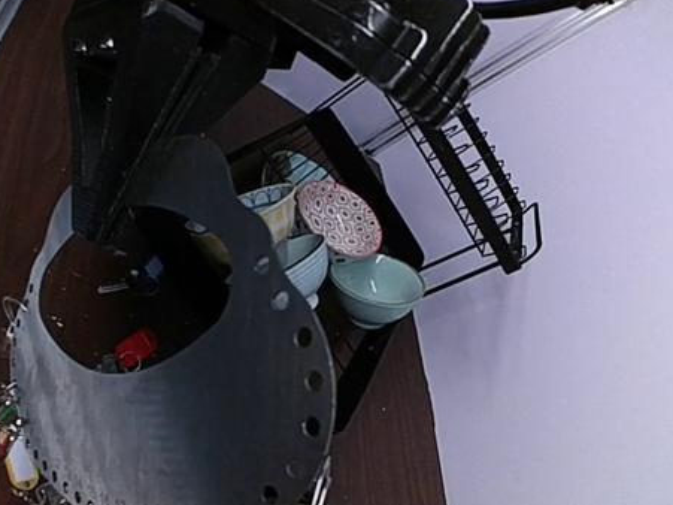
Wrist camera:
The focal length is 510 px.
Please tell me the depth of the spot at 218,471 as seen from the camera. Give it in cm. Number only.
10.6

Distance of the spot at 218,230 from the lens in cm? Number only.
11.8

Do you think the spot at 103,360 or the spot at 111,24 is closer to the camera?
spot at 111,24

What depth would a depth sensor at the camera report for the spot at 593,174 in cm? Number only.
71.7

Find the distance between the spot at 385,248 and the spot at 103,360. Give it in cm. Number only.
51.5

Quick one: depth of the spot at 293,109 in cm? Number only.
81.2

